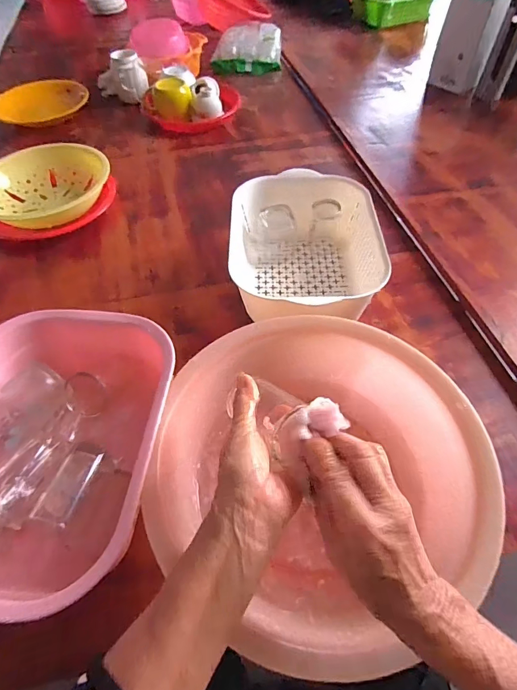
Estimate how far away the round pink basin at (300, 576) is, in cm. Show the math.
Edge pixels: (328, 316), (328, 682)
Physical size ≈ 39.2 cm
Apparent size = 682 − 316 = 366 px
Focal length ≈ 390 px
Depth = focal length × physical size / apparent size = 390 × 39.2 / 366 = 41.8 cm
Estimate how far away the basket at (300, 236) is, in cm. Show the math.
Edge pixels: (228, 257), (390, 257)
Physical size ≈ 25.7 cm
Apparent size = 390 − 228 = 162 px
Depth = focal length × physical size / apparent size = 390 × 25.7 / 162 = 61.9 cm
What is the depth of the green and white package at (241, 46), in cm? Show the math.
Edge pixels: (212, 55), (281, 55)
Physical size ≈ 21.0 cm
Apparent size = 281 − 212 = 69 px
Depth = focal length × physical size / apparent size = 390 × 21.0 / 69 = 118.7 cm
